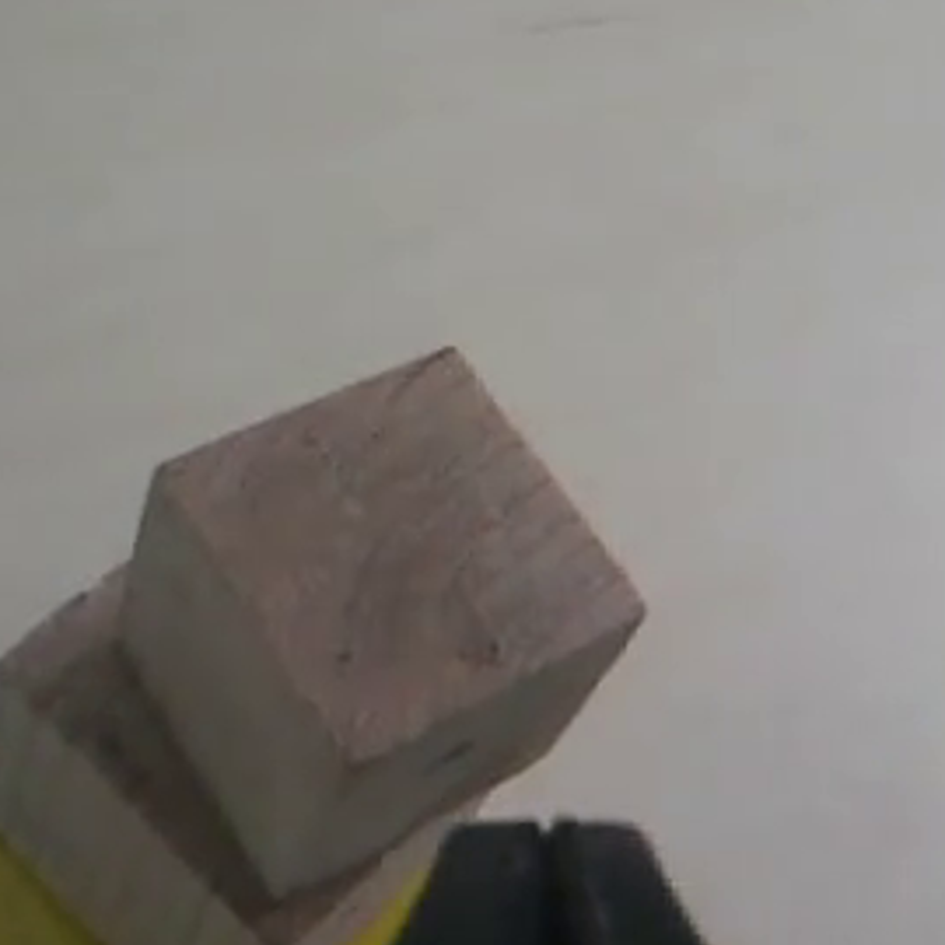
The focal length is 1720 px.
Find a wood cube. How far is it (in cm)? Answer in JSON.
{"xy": [376, 614], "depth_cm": 17.4}
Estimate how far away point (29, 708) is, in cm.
20.4
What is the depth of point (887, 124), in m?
0.602
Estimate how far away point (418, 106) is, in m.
0.541
